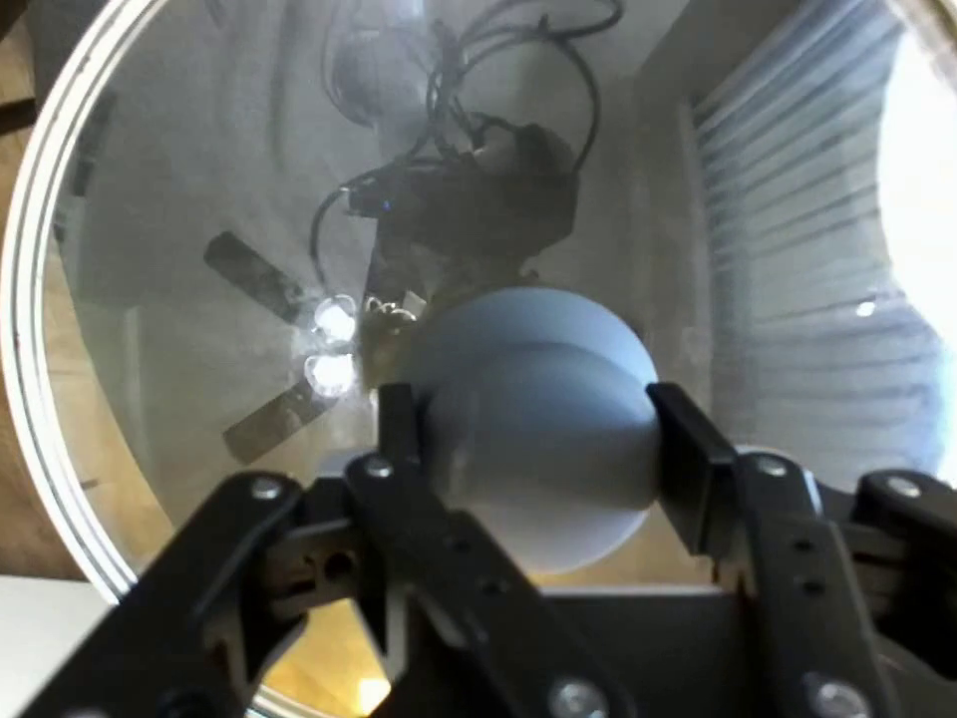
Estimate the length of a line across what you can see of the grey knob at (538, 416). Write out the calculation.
True span ≈ 5.9 cm
Edge pixels: (494, 291), (590, 564)
Span in the image = sqrt((590 - 494)^2 + (564 - 291)^2) = 289 px
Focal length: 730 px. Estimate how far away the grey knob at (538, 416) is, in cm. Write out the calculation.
Depth = focal length * true span / span in the image = 730 * 5.9 / 289 = 14.9 cm
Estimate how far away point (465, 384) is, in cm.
14.5
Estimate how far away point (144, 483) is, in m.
0.21
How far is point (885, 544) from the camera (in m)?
0.11
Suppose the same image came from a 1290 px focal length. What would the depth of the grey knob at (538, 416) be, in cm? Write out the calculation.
Depth = focal length * true span / span in the image = 1290 * 5.9 / 289 = 26.3 cm
